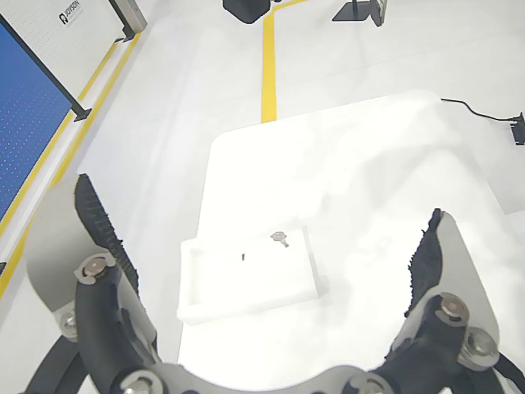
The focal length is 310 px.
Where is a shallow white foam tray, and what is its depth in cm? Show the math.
Pixel: (220, 284)
Opposite edges: (180, 284), (312, 260)
Size in pixels = √((312 - 180)² + (284 - 260)²) = 134 px
Actual size ≈ 25.5 cm
Distance = focal length × actual size / size in pixels = 310 × 25.5 / 134 = 59.0 cm
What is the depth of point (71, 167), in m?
2.291
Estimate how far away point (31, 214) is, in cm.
207.6
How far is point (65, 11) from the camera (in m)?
2.678
